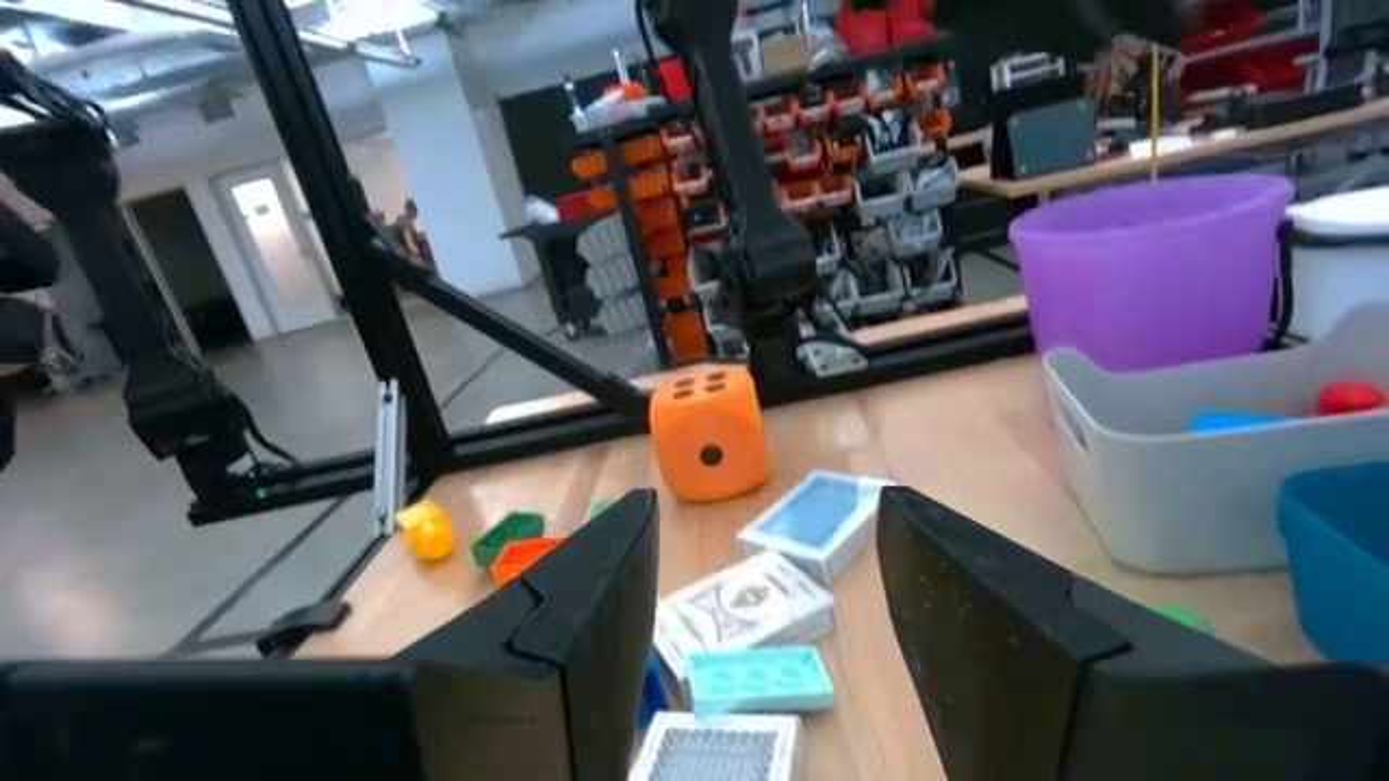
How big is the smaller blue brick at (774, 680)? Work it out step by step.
Physical size ≈ 6.4 cm
Edges: (691, 682), (830, 679)
Apparent size = √((830 - 691)² + (682 - 679)²) = 139 px
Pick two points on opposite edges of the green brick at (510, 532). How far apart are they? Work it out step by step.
Physical size ≈ 5.5 cm
Edges: (474, 556), (540, 514)
Apparent size = √((540 - 474)² + (556 - 514)²) = 78 px
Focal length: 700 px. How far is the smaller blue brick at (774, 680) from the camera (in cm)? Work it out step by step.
Depth = focal length · physical size / apparent size = 700 · 6.4 / 139 = 32.2 cm
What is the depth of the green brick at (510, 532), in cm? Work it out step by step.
Depth = focal length · physical size / apparent size = 700 · 5.5 / 78 = 49.4 cm
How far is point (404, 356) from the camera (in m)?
0.668
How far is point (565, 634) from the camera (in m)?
0.061
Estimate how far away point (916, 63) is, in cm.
208.7
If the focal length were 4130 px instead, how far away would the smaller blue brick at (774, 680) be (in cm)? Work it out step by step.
Depth = focal length · physical size / apparent size = 4130 · 6.4 / 139 = 190.2 cm
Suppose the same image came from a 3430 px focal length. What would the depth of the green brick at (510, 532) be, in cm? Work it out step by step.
Depth = focal length · physical size / apparent size = 3430 · 5.5 / 78 = 241.9 cm
